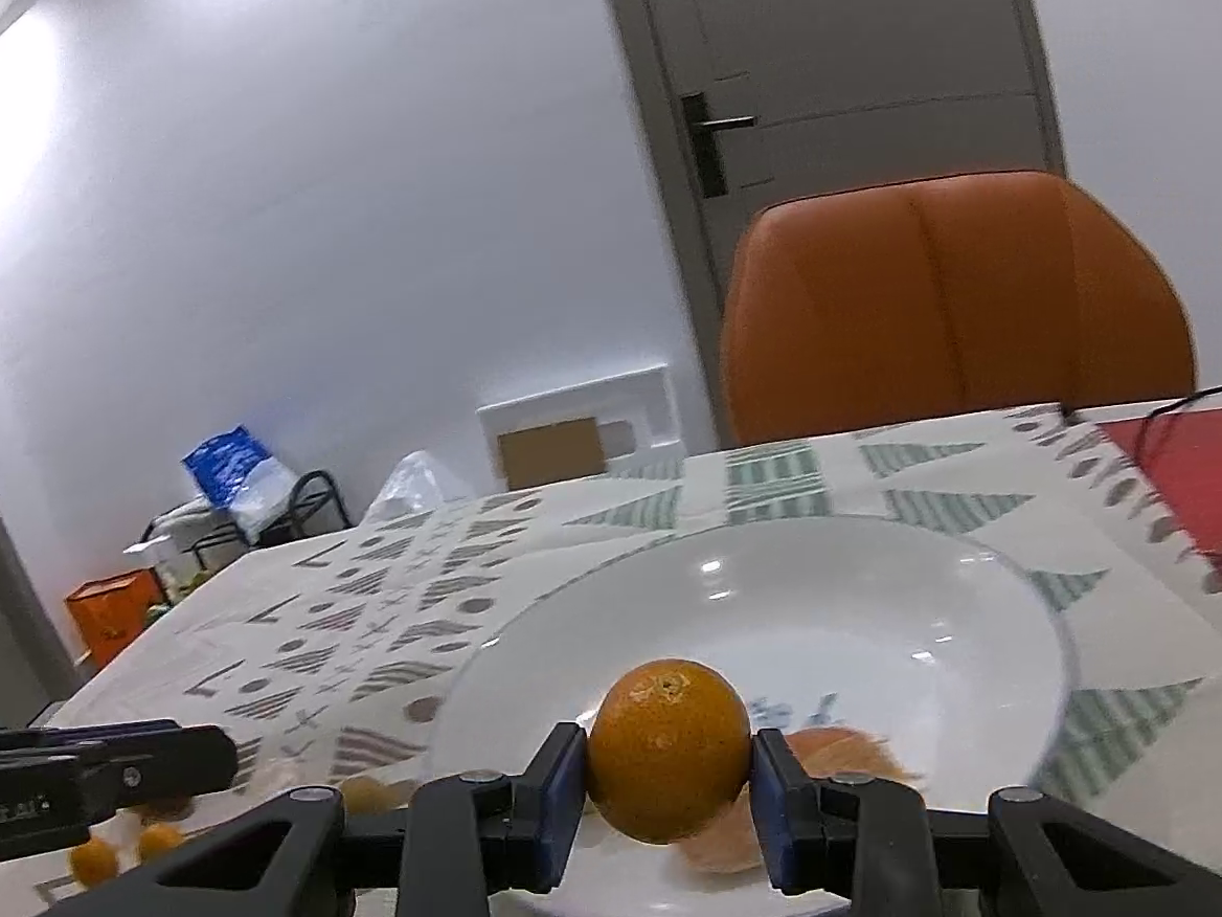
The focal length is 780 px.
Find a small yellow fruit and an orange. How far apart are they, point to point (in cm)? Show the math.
Small yellow fruit: at (95, 863), depth ≈ 25.2 cm
Orange: at (671, 731), depth ≈ 12.7 cm
Gap in the image plane ≈ 27.3 cm
Depth gap = 25.2 − 12.7 = 12.5 cm
Distance = √(gap in the image plane² + depth gap²) = √(27.3² + 12.5²) = 30.0 cm
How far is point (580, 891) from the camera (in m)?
0.208
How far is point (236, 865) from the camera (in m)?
0.073
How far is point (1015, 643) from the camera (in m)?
0.236
